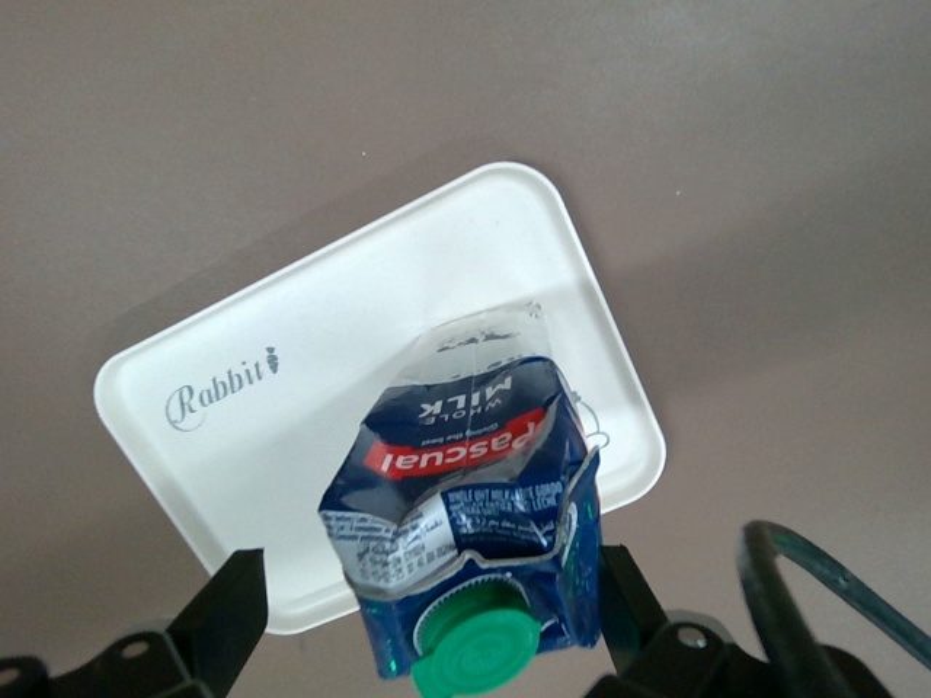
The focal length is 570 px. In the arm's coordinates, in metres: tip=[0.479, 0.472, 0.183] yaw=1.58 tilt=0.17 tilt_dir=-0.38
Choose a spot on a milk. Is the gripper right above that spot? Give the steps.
Milk: at (473, 511)
Going straight down, the gripper lands at: (431, 556)
Offset right in the picture ≈ 0.013 m
Offset up in the picture ≈ 0.026 m
Picture right, in the arm's axes = (cos(yaw), sin(yaw)) = (cos(1.58), sin(1.58)) = (-0.009, 1.000)
Picture up, in the arm's axes = (-sin(yaw), cos(yaw)) = (-1.000, -0.009)
Move = offset right × picture right + offset up × picture up = 0.013 × (-0.009, 1.000) + 0.026 × (-1.000, -0.009) = (-0.026, 0.013) m
Goal = tip + move = (0.479, 0.472) + (-0.026, 0.013) = (0.453, 0.485) m
Length of the move = √((-0.026)² + 0.013²) = 0.029 m
Lined up (within 0.02 m)? 0.029 ≥ 0.02, so no
